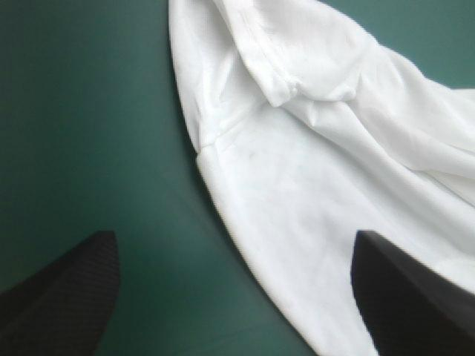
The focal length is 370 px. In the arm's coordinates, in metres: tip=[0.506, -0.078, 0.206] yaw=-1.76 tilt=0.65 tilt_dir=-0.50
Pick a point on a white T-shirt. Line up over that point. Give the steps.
White T-shirt: pixel (325, 140)
Where the gripper would land: (195, 256)
Gap right in the image: about 0.099 m
Gap up in the image: about 0.082 m
Image right, in the arm's axes = (cos(yaw), sin(yaw)) = (cos(-1.76), sin(-1.76)) = (-0.188, -0.982)
Image up, in the arm's axes = (-sin(yaw), cos(yaw)) = (0.982, -0.188)
Move = gap right * image right + gap up * image up = 0.099 * (-0.188, -0.982) + 0.082 * (0.982, -0.188) = (0.062, -0.113) m
Goal = tip + move = (0.506, -0.078) + (0.062, -0.113) = (0.568, -0.191) m
Distance to move = sqrt(0.062^2 + (-0.113)^2) = 0.129 m
Already lined up (within 0.02 m)? 0.129 >= 0.02, so no
